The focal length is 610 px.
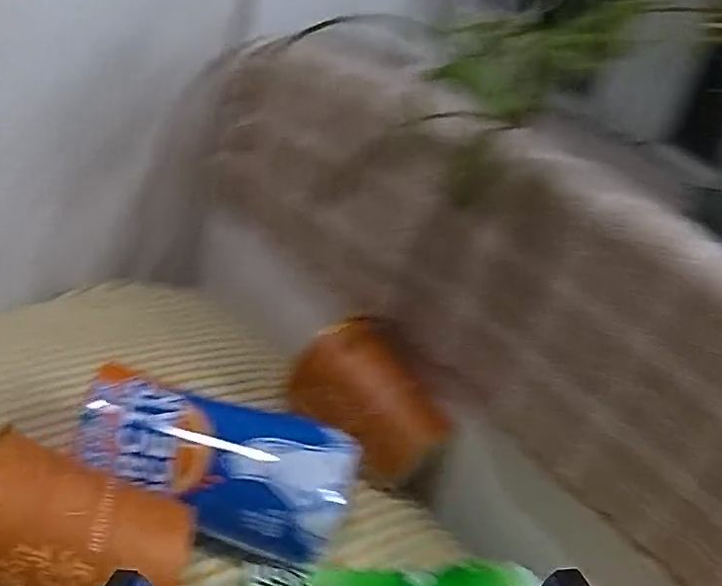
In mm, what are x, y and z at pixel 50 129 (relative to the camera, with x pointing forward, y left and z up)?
(391, 220, 128)

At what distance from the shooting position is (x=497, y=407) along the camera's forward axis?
1.018 ft

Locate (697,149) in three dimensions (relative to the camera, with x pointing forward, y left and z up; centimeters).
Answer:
(87.6, -54.5, 26.0)

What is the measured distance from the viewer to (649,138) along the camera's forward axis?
35.73 inches

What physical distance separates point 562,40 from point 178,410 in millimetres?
232

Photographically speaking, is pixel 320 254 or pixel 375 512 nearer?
pixel 375 512

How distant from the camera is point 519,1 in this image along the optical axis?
0.600m

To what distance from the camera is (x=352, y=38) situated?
1.653 ft

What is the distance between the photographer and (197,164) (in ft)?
1.574

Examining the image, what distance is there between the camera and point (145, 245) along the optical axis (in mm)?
496

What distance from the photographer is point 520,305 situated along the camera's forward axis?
0.296 m

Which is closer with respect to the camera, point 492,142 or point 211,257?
point 492,142

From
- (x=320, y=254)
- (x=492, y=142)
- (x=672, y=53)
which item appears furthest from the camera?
(x=672, y=53)

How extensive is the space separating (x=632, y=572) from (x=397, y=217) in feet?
0.753

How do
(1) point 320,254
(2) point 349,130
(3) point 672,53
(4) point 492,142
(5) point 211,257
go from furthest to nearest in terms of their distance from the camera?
(3) point 672,53 > (5) point 211,257 > (1) point 320,254 > (2) point 349,130 > (4) point 492,142

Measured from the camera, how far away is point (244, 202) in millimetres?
457

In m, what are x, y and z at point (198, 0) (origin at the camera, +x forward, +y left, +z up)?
(0.413, 0.118, 0.227)

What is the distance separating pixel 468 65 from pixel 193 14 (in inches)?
9.81

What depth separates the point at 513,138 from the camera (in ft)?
0.981

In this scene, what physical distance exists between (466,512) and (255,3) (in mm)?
397

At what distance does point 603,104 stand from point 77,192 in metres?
0.813

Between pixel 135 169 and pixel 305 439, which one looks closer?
pixel 305 439

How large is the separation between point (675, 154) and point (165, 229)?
31.83 inches
